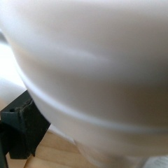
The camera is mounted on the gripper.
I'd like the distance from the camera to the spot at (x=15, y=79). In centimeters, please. 18.6 cm
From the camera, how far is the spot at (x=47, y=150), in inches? 5.7 in
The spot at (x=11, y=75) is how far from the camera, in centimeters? 19.0 cm
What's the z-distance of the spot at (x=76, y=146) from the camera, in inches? 5.7 in
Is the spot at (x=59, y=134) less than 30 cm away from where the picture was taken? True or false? true
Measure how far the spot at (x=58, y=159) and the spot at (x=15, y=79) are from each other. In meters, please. 0.102 m
